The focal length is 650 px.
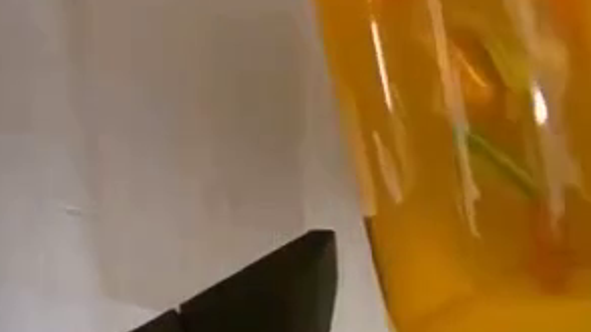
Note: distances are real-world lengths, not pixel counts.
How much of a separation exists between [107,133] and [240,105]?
0.029 metres

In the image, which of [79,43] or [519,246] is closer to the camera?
[519,246]

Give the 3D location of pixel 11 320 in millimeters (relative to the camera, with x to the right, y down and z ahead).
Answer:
(-62, 34, 161)

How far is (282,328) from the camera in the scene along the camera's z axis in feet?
0.281

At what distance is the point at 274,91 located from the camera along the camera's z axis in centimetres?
11.8

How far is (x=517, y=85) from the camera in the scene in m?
0.078

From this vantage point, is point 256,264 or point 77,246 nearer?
point 256,264

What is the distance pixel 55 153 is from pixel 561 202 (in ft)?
0.335

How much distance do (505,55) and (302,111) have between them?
0.152 feet

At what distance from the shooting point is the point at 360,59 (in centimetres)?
8.6

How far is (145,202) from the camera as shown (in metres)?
0.136

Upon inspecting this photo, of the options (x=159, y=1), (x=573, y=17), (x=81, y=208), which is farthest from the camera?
(x=81, y=208)

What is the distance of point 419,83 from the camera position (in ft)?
0.269

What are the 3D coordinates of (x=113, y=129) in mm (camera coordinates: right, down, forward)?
(-34, -7, 134)

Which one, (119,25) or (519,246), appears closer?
(519,246)

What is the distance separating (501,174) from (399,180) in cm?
1.4

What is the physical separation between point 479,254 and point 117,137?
0.079 meters

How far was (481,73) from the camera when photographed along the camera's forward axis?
7.9 cm

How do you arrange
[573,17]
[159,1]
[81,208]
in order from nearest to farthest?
[573,17], [159,1], [81,208]

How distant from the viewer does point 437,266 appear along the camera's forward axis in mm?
84

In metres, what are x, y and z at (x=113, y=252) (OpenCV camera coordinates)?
(-0.036, 0.018, 0.143)

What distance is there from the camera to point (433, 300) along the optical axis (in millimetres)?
84

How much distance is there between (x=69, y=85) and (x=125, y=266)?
38mm
